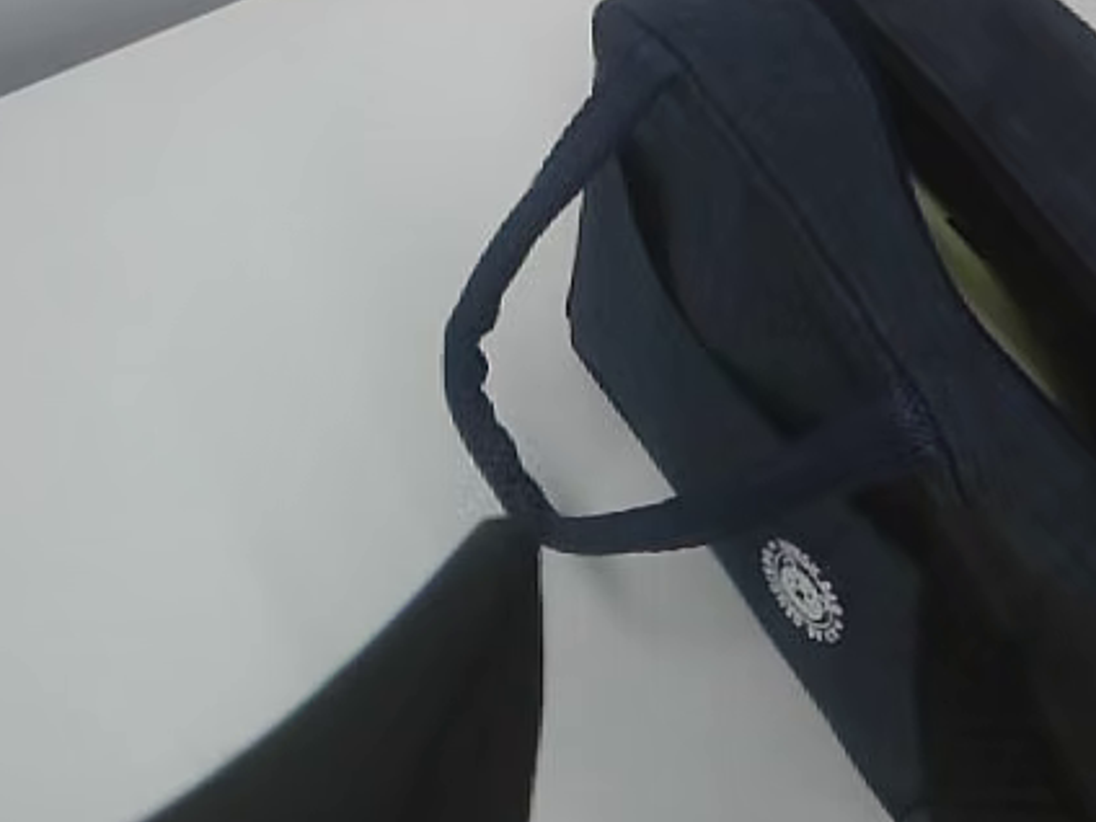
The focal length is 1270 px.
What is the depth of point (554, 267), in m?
0.50
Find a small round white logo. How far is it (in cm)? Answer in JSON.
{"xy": [794, 577], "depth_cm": 36.8}
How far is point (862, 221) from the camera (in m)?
0.29
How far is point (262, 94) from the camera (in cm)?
54.9
